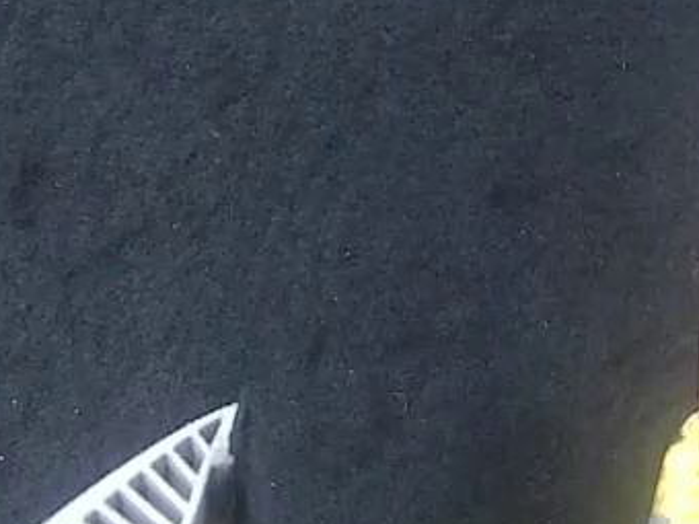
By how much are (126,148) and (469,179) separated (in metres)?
0.091

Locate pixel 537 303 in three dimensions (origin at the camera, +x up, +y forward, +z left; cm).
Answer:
(-1.0, 23.0, -4.6)

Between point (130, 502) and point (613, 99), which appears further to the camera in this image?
point (613, 99)

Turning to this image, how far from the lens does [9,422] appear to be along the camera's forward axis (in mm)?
219

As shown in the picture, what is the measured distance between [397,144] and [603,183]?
5.5 centimetres

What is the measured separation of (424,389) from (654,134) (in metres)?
0.094

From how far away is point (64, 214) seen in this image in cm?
24.1

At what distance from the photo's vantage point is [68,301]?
231 millimetres

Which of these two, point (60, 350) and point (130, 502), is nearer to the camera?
point (130, 502)

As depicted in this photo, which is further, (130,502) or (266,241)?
(266,241)

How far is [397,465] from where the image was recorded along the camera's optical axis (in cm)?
21.4

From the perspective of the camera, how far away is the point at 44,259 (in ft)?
0.774

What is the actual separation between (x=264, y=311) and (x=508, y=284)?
6.1 cm

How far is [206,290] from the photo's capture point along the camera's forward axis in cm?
23.2

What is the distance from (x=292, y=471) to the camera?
21.4 centimetres

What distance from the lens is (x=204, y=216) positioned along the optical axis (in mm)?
241

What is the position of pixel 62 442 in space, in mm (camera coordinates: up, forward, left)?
(-42, 217, 67)

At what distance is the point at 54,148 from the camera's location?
25.0 centimetres

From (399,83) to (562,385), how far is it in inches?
3.68

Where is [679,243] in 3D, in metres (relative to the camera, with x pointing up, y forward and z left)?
(0.005, 0.236, -0.083)

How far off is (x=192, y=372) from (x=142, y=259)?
3.3cm
